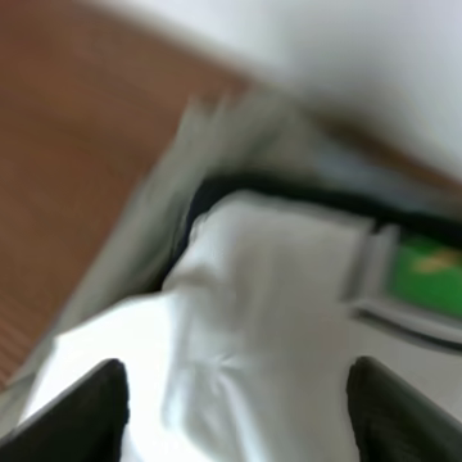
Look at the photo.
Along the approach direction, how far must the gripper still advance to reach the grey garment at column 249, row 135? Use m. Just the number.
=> 0.208
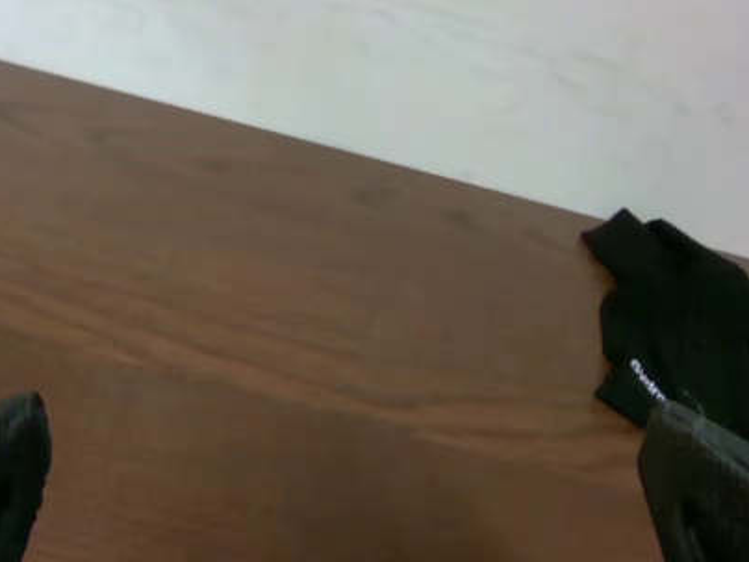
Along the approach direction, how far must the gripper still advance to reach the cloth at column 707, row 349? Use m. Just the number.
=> 0.284
